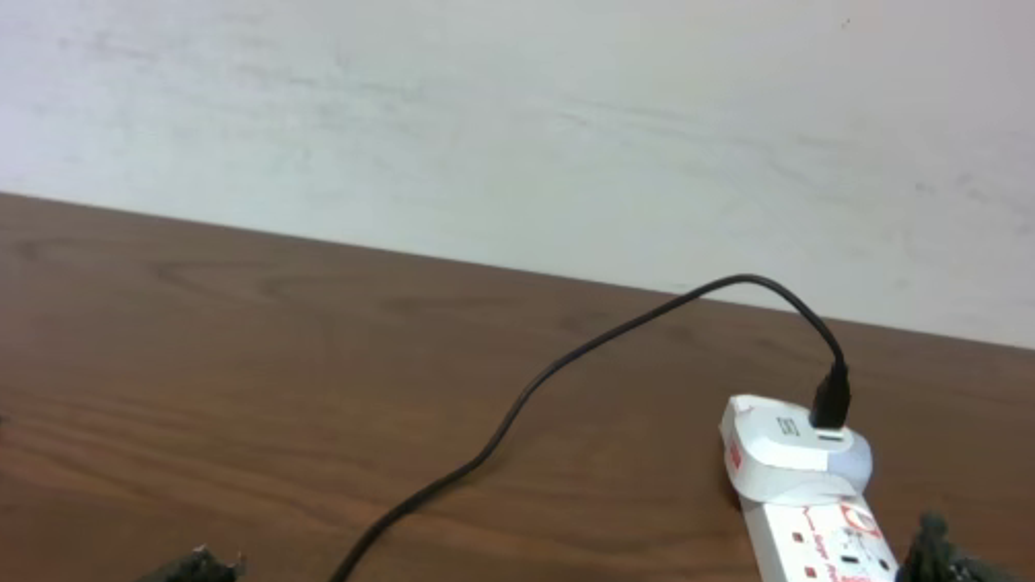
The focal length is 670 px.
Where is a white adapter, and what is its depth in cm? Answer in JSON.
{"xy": [797, 465], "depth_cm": 33.1}
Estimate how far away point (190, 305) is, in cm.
48.9
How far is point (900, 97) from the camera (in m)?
0.528
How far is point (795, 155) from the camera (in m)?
0.556
